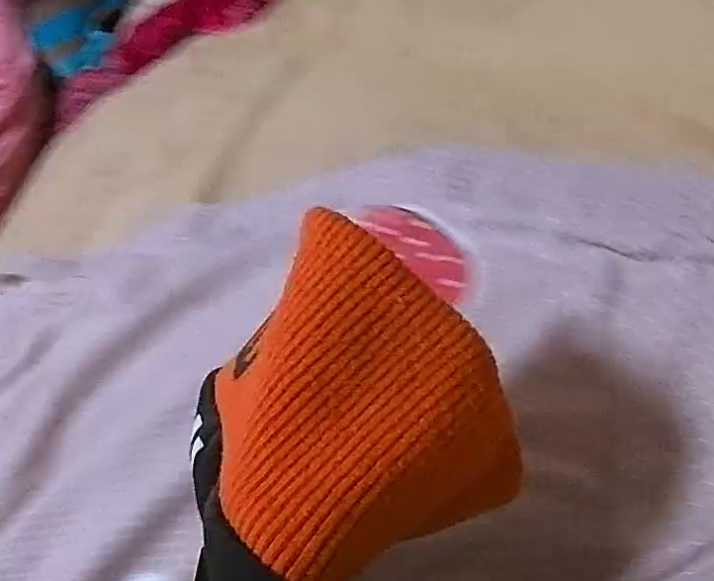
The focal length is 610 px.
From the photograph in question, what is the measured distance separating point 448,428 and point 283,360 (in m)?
0.024

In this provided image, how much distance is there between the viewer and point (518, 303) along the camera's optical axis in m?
0.170

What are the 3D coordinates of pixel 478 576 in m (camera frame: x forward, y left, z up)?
(0.125, -0.029, -0.063)

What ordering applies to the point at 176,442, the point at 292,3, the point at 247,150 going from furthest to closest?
the point at 292,3
the point at 247,150
the point at 176,442

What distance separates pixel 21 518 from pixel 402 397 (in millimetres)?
237

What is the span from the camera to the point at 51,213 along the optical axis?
651mm

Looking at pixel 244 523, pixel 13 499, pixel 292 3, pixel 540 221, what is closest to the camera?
pixel 244 523

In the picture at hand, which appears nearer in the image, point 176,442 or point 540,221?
point 540,221

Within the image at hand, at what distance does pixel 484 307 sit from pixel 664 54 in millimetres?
139

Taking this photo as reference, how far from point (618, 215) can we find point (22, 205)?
0.866 m

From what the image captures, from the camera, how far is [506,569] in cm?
12.3

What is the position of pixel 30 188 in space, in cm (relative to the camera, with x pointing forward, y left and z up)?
(84.5, 49.7, 18.0)

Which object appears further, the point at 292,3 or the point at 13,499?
the point at 292,3

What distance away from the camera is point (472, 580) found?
125 millimetres

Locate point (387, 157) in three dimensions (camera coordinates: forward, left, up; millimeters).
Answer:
(253, -14, 56)

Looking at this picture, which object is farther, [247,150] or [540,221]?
[247,150]

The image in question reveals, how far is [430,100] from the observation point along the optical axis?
0.286 meters

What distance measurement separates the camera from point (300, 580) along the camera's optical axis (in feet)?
0.234

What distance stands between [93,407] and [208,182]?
179mm

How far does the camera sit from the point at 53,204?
2.196 feet

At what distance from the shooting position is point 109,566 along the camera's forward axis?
7.47 inches

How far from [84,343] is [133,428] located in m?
0.073

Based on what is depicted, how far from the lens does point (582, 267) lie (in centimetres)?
16.4
